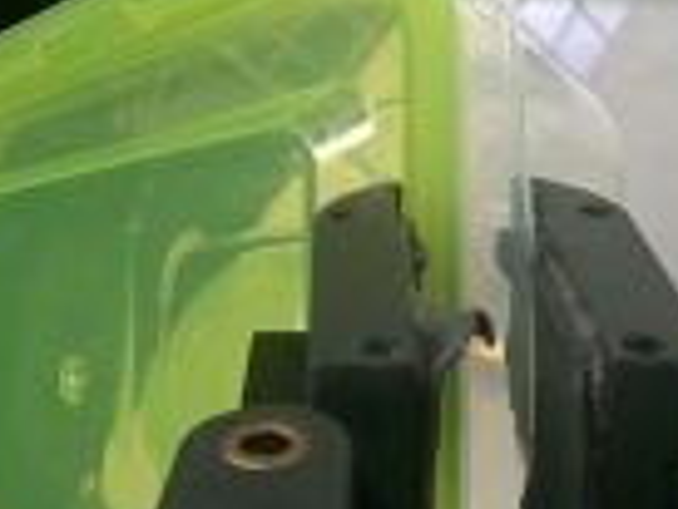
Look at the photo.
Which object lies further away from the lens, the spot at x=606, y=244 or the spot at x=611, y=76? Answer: The spot at x=611, y=76 lies farther out.
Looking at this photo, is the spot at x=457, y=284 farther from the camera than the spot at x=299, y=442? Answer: yes
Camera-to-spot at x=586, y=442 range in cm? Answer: It's 8.0 centimetres away.
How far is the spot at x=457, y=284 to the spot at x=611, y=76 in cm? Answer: It comes to 37.1 centimetres.
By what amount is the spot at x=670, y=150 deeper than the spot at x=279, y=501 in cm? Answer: About 33.1 centimetres further away.
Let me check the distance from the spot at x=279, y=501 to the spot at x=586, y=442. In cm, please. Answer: approx 2.5 centimetres
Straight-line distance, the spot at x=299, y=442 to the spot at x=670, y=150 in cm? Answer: Close to 35.4 centimetres.
